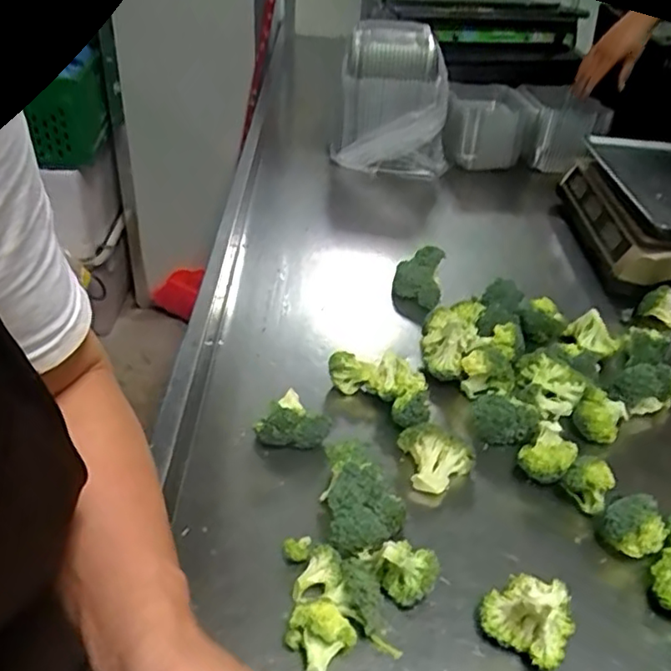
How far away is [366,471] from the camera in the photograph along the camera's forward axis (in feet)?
1.67

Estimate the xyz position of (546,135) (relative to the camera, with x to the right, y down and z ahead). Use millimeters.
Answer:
(336, -319, 1021)

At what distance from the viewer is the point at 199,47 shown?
1.59 m

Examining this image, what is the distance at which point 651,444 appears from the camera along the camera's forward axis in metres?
0.66

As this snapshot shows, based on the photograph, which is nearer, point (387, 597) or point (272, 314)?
point (387, 597)

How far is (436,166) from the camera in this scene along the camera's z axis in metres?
1.09

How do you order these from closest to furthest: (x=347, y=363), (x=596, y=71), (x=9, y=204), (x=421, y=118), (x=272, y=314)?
(x=9, y=204) → (x=347, y=363) → (x=272, y=314) → (x=596, y=71) → (x=421, y=118)

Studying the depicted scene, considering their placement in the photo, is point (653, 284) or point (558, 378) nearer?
point (558, 378)

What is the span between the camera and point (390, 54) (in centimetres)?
102.9

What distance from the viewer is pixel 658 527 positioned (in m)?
0.52

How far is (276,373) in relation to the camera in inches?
27.10

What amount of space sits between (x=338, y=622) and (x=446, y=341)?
1.080 feet

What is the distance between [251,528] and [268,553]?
1.11 inches

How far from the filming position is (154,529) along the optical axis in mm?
316

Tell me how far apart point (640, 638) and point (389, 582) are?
202mm

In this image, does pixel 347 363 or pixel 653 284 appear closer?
pixel 347 363

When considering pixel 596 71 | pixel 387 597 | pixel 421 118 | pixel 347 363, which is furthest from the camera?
pixel 421 118

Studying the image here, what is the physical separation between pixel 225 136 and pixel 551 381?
1.20 m

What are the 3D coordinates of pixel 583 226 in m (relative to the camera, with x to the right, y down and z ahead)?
(0.365, -0.160, 0.939)

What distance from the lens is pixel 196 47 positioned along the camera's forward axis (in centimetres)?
159.8

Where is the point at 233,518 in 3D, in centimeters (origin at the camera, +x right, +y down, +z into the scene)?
(-8.8, 15.8, 55.3)

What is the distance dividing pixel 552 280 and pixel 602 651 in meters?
0.68

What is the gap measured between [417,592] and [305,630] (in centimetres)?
9.3
